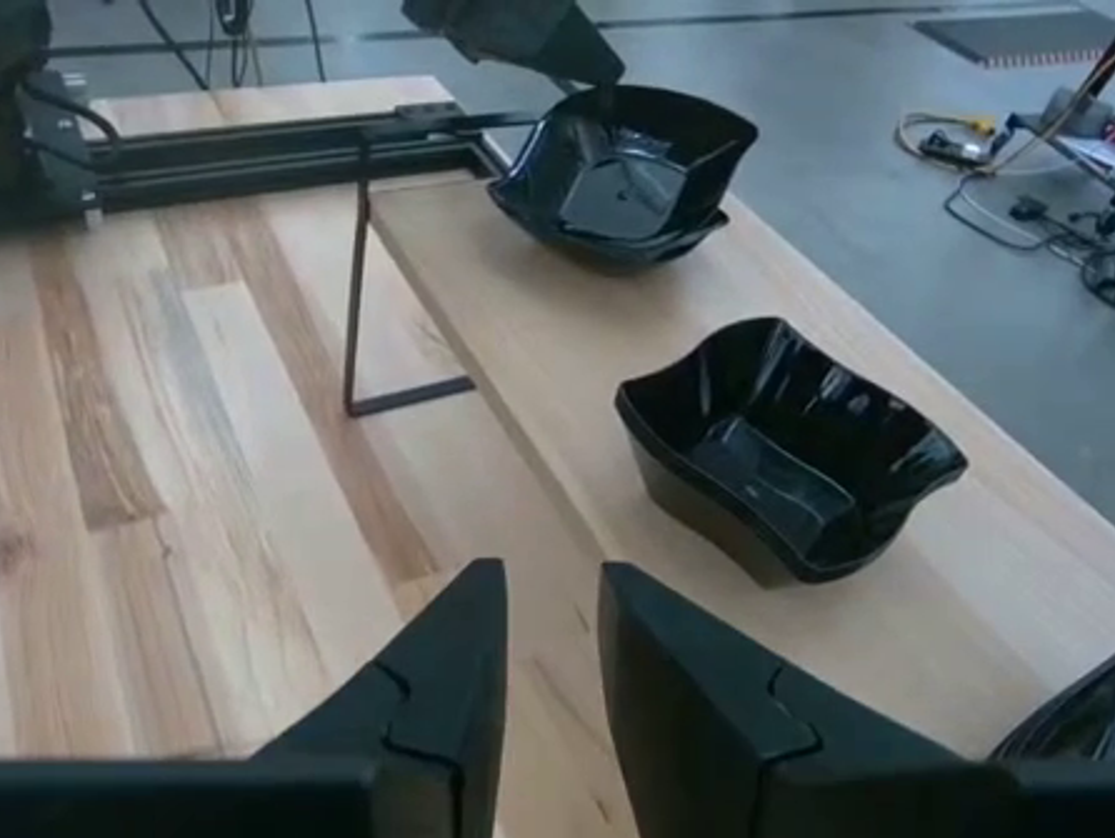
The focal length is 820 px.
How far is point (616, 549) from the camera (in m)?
0.272
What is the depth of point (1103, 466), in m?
1.727
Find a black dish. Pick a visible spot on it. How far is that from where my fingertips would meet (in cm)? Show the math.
Where the fingertips would meet: pixel (554, 592), depth ≈ 10.9 cm
Black dish: pixel (788, 459), depth ≈ 29.8 cm
Forward = object depth − fingertip depth = 29.8 − 10.9 = 18.9 cm
Right of the fingertips ≈ 10.4 cm
Down from the fingertips ≈ -1.6 cm
Straight-line distance = √(forward² + right² + down²) = √(18.9² + 10.4² + (-1.6)²) = 21.6 cm
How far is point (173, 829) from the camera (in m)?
0.037
